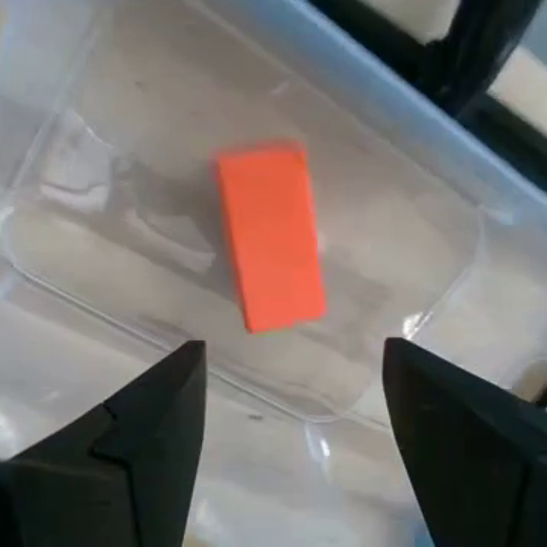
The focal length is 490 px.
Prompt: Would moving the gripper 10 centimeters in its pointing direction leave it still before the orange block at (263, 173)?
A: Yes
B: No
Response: B: No

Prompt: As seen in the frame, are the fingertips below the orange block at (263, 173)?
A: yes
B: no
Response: A: yes

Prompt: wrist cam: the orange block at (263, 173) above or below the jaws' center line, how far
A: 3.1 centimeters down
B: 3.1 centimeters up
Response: B: 3.1 centimeters up

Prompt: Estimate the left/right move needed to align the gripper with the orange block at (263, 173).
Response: 0.8 centimeters to the left

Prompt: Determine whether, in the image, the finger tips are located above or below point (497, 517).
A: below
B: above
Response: B: above

